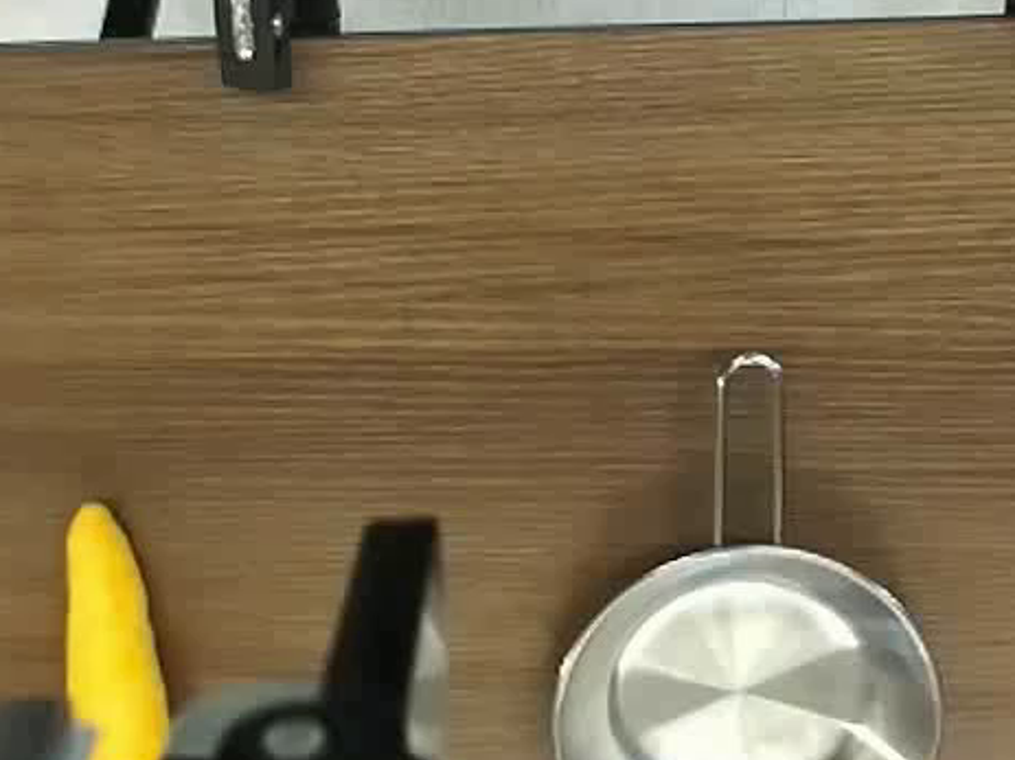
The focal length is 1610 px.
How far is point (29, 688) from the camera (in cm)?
59.0
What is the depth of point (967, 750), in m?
0.597
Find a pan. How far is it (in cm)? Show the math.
Position in the image: (744, 715)
Endpoints: (644, 576), (942, 736)
Size in the image = sqrt((942 - 644)^2 + (736 - 576)^2) = 338 px
Real size ≈ 11.9 cm
Depth = focal length * real size / size in the image = 1610 * 11.9 / 338 = 56.7 cm
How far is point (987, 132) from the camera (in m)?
0.518
